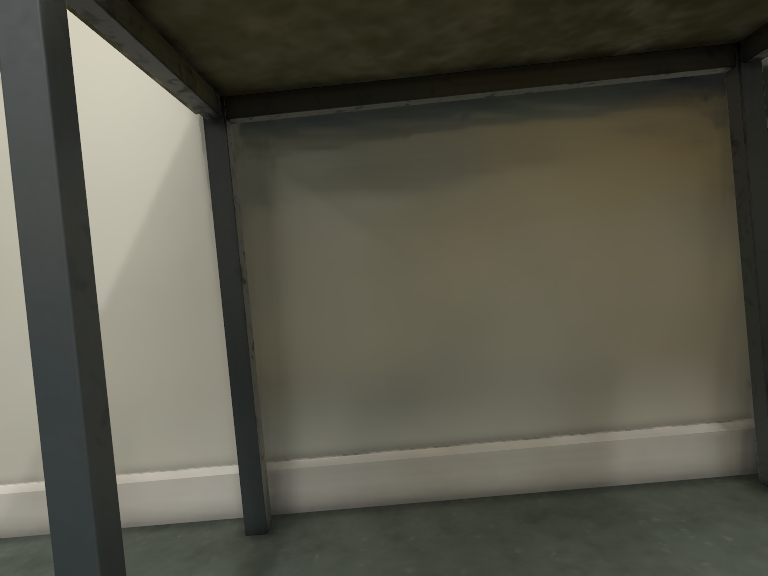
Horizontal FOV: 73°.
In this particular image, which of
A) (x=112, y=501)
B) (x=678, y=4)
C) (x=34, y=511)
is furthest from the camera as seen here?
(x=34, y=511)

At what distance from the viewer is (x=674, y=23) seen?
790mm

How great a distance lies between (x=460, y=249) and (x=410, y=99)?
28.8cm

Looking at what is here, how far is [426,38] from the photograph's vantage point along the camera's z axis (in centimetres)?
76.0

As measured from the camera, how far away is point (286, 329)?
1.000 metres

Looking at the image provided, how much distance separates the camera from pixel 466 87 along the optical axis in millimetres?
898

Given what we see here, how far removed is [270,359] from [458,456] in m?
0.405

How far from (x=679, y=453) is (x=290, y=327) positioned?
774 mm

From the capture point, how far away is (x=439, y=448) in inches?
38.96

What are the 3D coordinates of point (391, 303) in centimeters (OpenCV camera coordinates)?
(1.4, 3.0, 99.5)

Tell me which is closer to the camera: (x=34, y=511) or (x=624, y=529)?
(x=624, y=529)

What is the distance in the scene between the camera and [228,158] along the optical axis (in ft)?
2.969

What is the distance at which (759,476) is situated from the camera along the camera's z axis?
0.930 metres

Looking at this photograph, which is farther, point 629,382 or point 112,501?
point 629,382

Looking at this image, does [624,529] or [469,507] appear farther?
[469,507]

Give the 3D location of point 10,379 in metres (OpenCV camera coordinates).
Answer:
(-0.732, 0.179, 1.015)

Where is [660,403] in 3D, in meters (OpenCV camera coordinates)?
(0.527, 0.220, 0.987)

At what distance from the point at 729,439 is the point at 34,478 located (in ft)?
4.393

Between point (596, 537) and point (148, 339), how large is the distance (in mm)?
863

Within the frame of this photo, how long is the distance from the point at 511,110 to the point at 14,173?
81.7 cm

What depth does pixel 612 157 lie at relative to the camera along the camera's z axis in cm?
98.0

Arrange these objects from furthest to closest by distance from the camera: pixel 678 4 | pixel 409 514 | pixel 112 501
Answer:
pixel 409 514 > pixel 678 4 > pixel 112 501

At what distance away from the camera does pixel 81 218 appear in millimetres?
454
